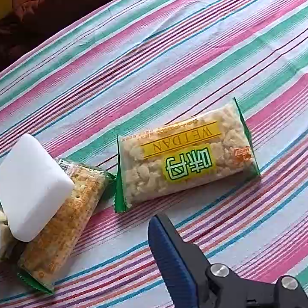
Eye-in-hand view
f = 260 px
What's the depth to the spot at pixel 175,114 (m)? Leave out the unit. 0.222
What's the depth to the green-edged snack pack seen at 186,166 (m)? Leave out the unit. 0.179
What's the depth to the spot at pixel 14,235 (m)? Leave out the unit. 0.159
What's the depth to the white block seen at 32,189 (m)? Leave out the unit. 0.169
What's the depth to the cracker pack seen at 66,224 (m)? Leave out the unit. 0.180
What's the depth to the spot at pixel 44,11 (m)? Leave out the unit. 0.380
